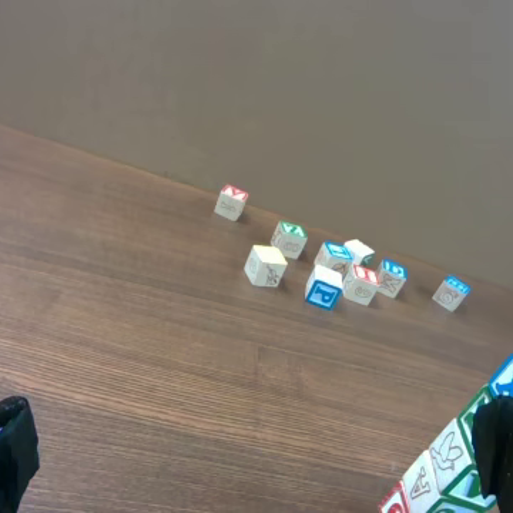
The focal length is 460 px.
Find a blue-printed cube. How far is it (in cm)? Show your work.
Position in the image: (324, 284)
Edge pixels: (318, 305), (331, 270)
Apparent size = √((331 - 318)² + (305 - 270)²) = 37 px
Real size ≈ 3.8 cm
Depth = focal length × real size / apparent size = 460 × 3.8 / 37 = 47.2 cm
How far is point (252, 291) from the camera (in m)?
0.46
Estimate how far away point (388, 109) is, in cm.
57.5
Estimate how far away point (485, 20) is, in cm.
52.5
